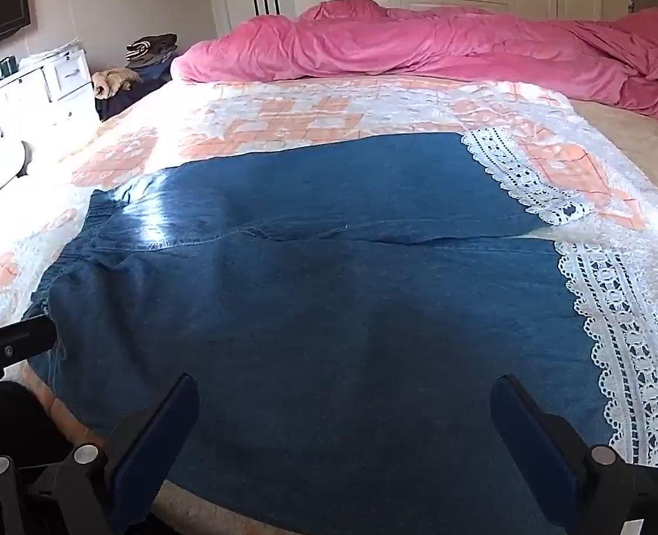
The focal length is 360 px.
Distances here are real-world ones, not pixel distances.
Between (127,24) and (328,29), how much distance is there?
2.040 m

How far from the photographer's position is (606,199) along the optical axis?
11.57 inches

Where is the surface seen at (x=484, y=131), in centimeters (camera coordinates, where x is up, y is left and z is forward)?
(18.0, -20.3, 42.0)

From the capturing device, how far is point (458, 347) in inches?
7.49

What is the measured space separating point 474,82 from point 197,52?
30.55 inches

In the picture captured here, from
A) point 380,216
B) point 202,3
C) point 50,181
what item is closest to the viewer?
point 380,216

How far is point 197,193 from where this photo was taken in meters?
0.349

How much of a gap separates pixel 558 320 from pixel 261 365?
182 mm

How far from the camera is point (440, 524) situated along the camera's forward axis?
4.98 inches

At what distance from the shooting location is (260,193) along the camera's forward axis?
35.2cm

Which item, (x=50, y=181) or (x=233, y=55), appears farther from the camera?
(x=233, y=55)

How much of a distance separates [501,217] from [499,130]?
0.757ft

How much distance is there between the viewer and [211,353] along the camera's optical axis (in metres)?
0.207

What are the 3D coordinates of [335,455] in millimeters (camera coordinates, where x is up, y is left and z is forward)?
(-91, -3, 157)

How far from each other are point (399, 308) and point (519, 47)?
0.844m

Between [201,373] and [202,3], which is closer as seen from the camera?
[201,373]

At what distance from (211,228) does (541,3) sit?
2.914 metres

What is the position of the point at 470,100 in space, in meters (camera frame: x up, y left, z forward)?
(0.300, -0.249, 0.561)

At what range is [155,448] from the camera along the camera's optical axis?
0.249 ft

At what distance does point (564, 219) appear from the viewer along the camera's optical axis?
0.273 meters

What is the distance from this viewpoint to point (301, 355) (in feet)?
0.659

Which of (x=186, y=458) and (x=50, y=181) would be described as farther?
(x=50, y=181)

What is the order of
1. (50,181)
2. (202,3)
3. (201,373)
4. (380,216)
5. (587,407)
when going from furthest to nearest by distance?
1. (202,3)
2. (50,181)
3. (380,216)
4. (201,373)
5. (587,407)
